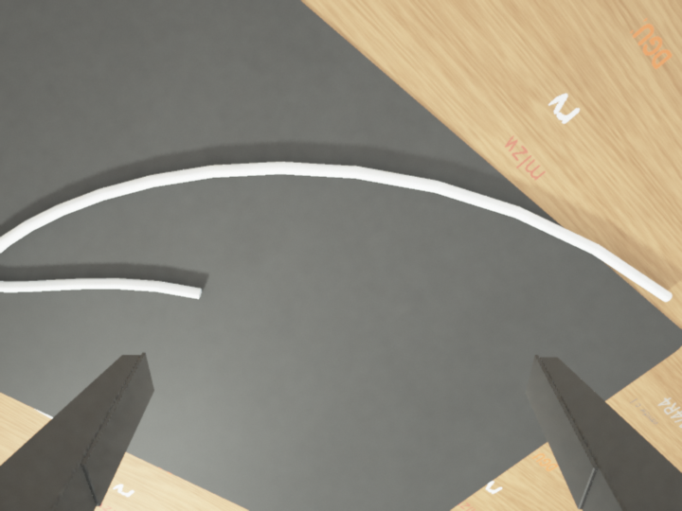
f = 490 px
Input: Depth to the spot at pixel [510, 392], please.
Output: 29.4cm
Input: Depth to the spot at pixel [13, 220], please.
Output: 24.2cm
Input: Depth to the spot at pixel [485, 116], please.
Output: 21.8cm
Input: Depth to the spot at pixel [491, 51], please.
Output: 20.5cm
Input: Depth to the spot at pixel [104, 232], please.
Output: 24.5cm
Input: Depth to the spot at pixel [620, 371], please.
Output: 28.5cm
